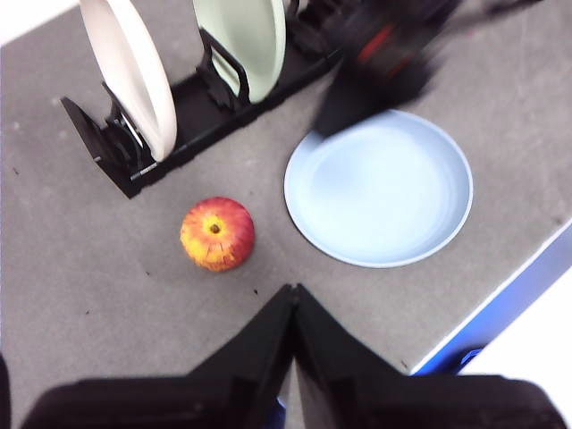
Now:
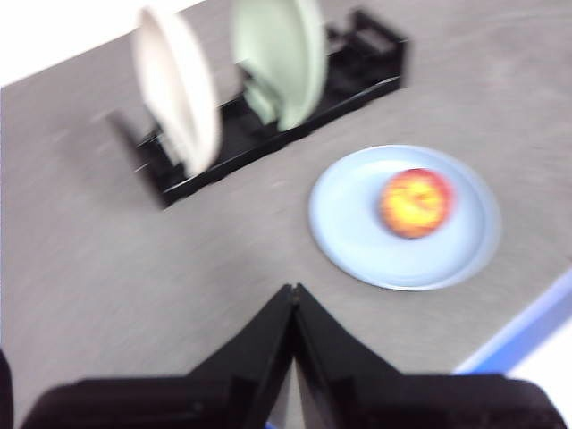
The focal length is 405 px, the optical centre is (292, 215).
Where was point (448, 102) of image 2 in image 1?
hidden
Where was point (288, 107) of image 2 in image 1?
[255, 77]
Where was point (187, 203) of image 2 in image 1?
[155, 189]
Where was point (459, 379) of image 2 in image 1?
on the gripper
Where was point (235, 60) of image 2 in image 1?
[196, 25]
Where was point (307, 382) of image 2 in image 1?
on the gripper
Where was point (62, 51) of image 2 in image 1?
[11, 31]
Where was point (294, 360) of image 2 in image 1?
on the gripper
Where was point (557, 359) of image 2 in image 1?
[541, 328]
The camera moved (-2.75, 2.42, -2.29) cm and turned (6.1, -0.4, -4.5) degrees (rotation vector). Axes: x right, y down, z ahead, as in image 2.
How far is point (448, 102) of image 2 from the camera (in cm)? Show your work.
Same point in image 1: hidden, so can't triangulate
Depth ≈ 57.9 cm
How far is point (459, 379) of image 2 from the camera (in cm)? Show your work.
Same point in image 1: it moves with the camera, so can't triangulate
Depth ≈ 5.6 cm
